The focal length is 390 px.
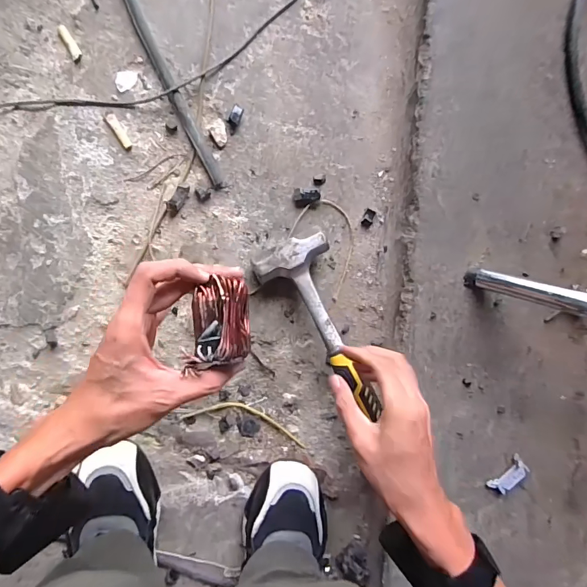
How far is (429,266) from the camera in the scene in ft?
1.572

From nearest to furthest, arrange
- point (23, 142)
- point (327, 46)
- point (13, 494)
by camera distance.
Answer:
point (13, 494)
point (23, 142)
point (327, 46)

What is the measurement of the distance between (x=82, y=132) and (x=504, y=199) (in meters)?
0.505

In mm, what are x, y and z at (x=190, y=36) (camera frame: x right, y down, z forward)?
(-122, -301, 429)

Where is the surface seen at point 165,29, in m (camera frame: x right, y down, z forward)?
(-0.150, -0.306, 0.420)

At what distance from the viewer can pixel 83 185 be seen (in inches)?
16.59

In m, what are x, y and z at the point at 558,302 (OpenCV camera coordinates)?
(0.270, 0.008, 0.431)

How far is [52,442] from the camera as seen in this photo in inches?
10.00

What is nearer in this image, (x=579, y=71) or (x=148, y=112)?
(x=148, y=112)

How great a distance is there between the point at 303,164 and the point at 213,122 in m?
0.119

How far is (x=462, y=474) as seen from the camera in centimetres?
52.6

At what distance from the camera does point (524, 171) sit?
19.27 inches

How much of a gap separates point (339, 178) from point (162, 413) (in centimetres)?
35.0

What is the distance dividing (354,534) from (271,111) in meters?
0.566

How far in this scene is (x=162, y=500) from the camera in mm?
492

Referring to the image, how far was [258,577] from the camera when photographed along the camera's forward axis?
0.424 meters

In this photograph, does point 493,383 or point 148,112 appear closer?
point 148,112

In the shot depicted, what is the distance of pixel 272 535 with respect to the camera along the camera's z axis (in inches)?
18.50

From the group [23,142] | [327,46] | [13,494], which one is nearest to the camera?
[13,494]

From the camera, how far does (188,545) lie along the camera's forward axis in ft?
1.665

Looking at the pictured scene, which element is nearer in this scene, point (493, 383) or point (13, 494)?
point (13, 494)

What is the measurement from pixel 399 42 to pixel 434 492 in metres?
0.500

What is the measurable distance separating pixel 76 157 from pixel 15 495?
344 mm
